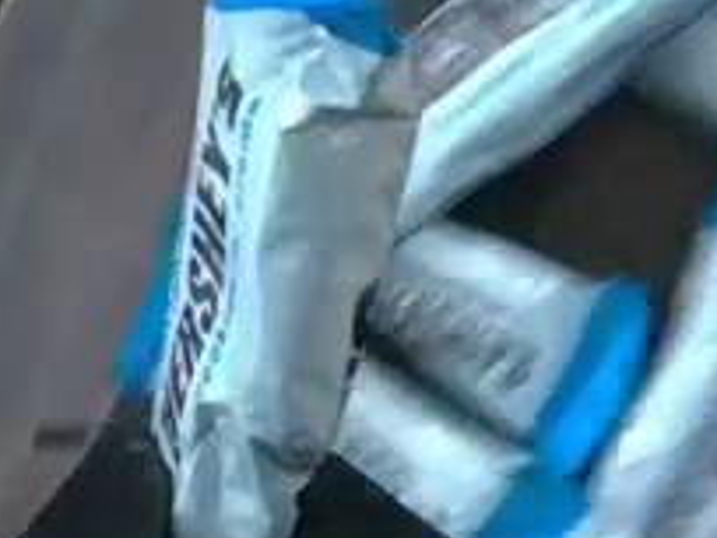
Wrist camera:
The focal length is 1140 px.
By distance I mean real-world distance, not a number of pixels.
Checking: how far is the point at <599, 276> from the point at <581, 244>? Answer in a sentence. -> The distance separating the point at <599, 276> and the point at <581, 244> is roughly 0.7 cm.
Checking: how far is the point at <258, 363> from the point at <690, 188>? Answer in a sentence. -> The distance separating the point at <258, 363> and the point at <690, 188> is roughly 14.6 cm.
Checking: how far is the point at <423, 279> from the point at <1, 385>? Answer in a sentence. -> The distance separating the point at <423, 279> and the point at <1, 385> is roughly 11.3 cm.
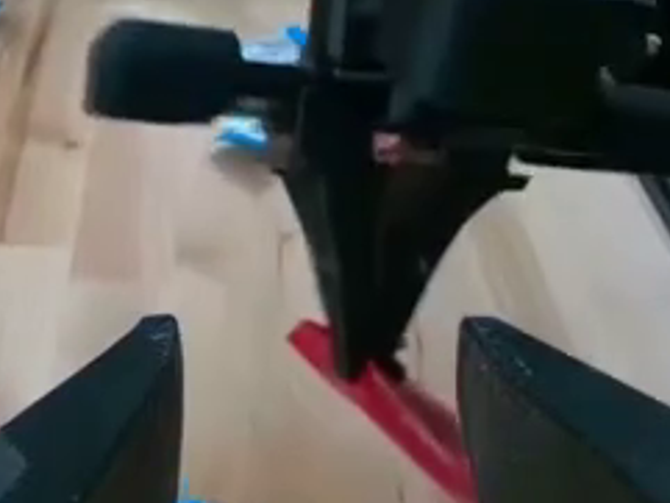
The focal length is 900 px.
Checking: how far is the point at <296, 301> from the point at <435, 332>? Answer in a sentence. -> The distance separating the point at <296, 301> and the point at <435, 332> is roughly 5.7 cm.
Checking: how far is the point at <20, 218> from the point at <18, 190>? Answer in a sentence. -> The distance separating the point at <20, 218> and the point at <18, 190> is roughly 2.0 cm.
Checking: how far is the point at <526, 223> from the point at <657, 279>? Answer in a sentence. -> The distance separating the point at <526, 223> and the point at <657, 279> is roughly 6.1 cm.
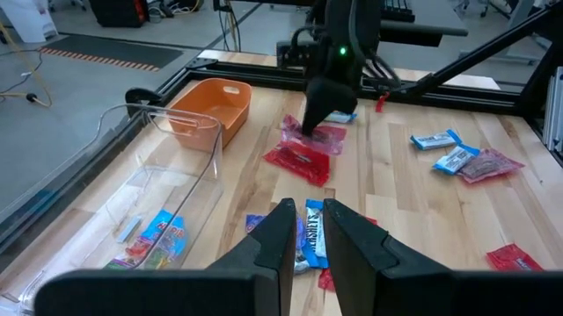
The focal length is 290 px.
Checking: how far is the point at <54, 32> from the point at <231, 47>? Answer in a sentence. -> The distance separating the point at <54, 32> and the point at <231, 47> is roughly 340.7 cm.
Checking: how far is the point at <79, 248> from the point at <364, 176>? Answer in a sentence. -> The distance separating the point at <79, 248> and the point at <364, 176> is roughly 39.5 cm.
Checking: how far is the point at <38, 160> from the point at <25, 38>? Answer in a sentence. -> The distance separating the point at <38, 160> and the point at <25, 38> is roughly 239.2 cm.
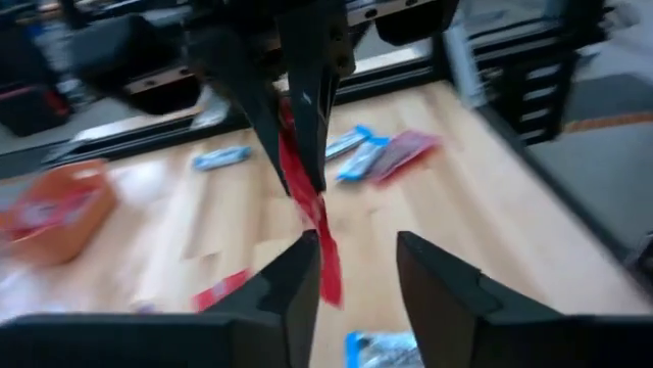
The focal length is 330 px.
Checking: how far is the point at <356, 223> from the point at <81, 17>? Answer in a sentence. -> The distance separating the point at <356, 223> and the point at <81, 17> is roughly 93.6 cm.
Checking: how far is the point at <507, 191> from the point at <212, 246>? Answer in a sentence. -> The distance separating the point at <507, 191> and the point at <212, 246> is roughly 33.5 cm.
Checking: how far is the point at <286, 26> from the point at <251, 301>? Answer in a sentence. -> The distance separating the point at <286, 26> and the point at <251, 301> is roughly 12.0 cm.
